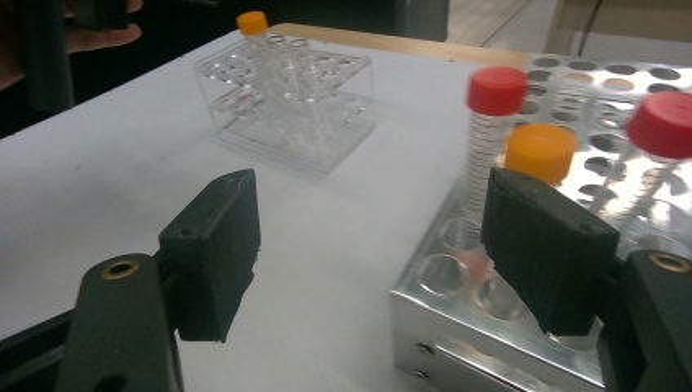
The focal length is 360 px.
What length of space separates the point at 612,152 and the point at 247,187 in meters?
0.188

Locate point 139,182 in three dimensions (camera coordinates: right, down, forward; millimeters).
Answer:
(-196, -13, 337)

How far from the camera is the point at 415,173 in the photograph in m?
0.301

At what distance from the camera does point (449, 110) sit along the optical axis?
0.366 m

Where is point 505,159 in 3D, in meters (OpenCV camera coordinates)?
(0.053, -0.012, 0.119)

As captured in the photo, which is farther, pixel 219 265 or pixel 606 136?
pixel 606 136

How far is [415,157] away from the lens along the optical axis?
317 millimetres

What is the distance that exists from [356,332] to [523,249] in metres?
0.143

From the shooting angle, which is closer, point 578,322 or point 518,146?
point 578,322

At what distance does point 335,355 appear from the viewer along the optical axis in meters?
0.198

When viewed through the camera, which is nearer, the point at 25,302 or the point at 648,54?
the point at 25,302

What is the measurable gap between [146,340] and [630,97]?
27.7 cm

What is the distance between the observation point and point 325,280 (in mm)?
234

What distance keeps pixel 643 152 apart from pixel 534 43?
2.402 m

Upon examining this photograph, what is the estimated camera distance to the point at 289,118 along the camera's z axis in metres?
0.307

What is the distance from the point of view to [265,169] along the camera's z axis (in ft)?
1.081

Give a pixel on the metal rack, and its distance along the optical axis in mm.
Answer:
(441, 319), 134 mm

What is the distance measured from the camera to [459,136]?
33.2 centimetres
